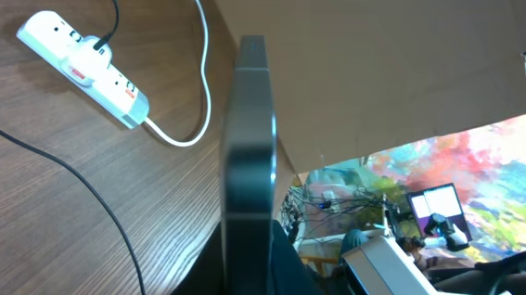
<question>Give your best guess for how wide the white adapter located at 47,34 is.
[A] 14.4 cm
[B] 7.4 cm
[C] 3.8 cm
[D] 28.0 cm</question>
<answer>B</answer>
